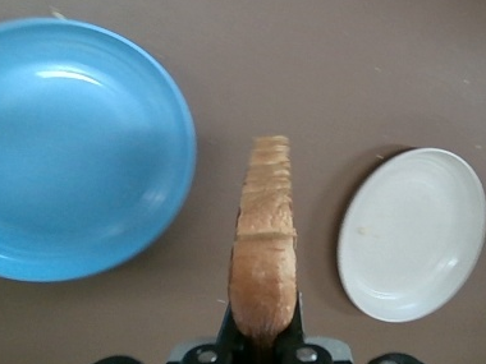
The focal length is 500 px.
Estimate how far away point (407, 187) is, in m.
0.544
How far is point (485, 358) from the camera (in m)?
0.668
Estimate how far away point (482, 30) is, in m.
0.563
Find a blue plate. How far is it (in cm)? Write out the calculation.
Location: (44, 141)
Edges: (42, 19), (42, 280)
Size in pixels = 280 - 19 = 261 px
Real size: about 19.6 cm
Distance from the camera = focal length * real size / size in pixels = 500 * 19.6 / 261 = 37.5 cm
